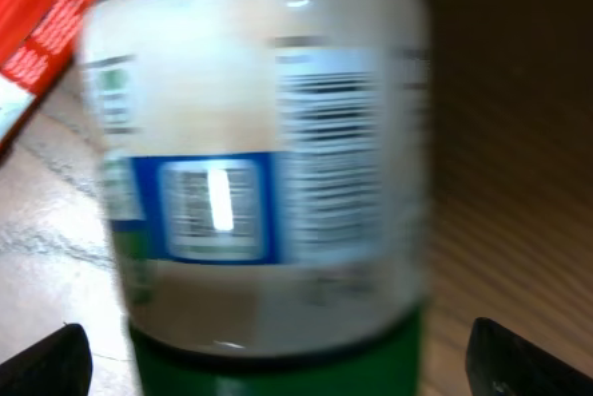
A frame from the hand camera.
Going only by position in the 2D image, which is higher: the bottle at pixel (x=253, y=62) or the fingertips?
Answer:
the bottle at pixel (x=253, y=62)
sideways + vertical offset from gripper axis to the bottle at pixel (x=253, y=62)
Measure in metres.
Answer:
0.002 meters left, then 0.064 meters up
